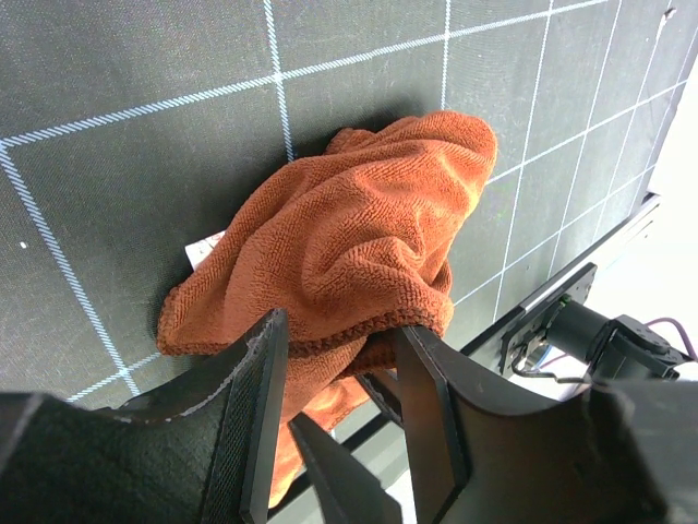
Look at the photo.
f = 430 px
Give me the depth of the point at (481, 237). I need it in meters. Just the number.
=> 0.358
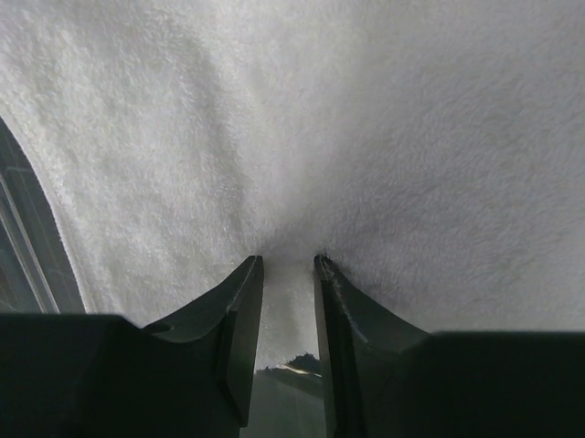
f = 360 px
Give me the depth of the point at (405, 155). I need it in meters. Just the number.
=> 0.119
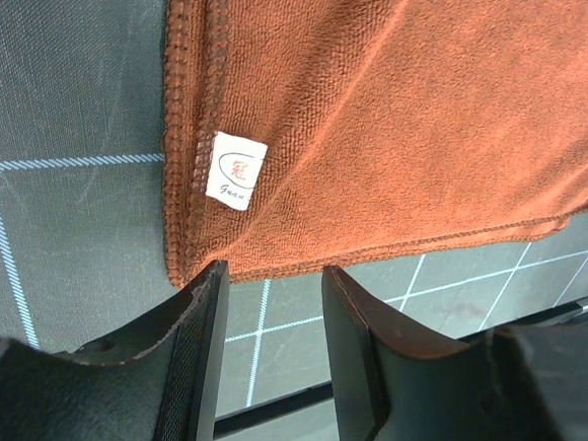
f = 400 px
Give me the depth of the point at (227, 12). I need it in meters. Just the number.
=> 0.120
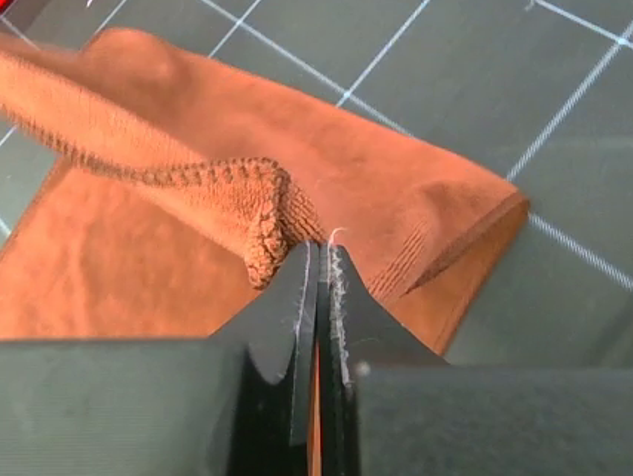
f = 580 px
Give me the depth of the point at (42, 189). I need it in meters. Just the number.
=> 0.409
